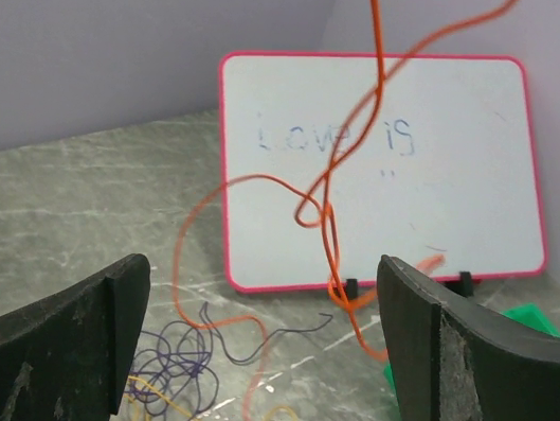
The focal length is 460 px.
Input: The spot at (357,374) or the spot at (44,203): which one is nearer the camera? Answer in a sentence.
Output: Depth-wise, of the spot at (357,374) and the spot at (44,203), the nearer is the spot at (357,374).
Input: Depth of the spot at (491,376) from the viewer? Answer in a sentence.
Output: Looking through the camera, the spot at (491,376) is about 6.9 centimetres away.
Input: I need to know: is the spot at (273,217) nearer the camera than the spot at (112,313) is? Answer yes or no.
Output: no
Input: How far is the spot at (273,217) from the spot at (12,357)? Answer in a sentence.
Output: The segment joining the spot at (273,217) and the spot at (12,357) has a length of 48.4 centimetres.
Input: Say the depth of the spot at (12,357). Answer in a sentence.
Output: From the lens, the spot at (12,357) is about 7.4 centimetres away.
